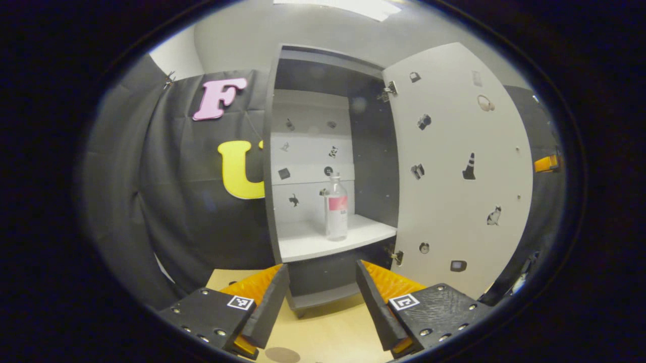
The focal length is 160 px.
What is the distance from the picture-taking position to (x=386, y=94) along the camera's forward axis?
0.453m

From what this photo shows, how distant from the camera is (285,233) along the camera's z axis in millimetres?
513

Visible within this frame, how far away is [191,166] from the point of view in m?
0.617

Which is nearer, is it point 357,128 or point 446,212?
point 446,212

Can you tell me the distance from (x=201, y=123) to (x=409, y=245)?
44.51 inches

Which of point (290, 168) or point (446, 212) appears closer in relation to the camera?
point (446, 212)

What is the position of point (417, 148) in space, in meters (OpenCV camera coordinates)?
(0.268, -0.113, 0.388)

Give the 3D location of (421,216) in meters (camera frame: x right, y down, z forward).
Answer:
(0.283, 0.103, 0.390)

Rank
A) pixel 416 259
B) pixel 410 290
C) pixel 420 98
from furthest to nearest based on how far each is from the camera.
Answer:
1. pixel 416 259
2. pixel 420 98
3. pixel 410 290

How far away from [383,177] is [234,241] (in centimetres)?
78.0

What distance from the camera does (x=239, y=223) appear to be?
0.708 m

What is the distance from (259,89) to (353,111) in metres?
0.606

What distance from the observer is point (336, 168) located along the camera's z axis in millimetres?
710

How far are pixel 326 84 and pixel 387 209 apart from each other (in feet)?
2.018

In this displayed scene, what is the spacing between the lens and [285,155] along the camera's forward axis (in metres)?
0.629

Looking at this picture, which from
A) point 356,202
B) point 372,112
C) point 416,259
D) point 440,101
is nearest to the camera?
point 440,101

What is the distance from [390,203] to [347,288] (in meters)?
0.370

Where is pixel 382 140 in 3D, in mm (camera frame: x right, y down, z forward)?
(217, -178, 528)

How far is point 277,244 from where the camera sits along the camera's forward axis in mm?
319

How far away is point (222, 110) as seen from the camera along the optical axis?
689 millimetres

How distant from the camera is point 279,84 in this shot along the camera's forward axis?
537 mm

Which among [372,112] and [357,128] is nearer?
[372,112]

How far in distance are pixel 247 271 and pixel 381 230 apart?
0.744 meters
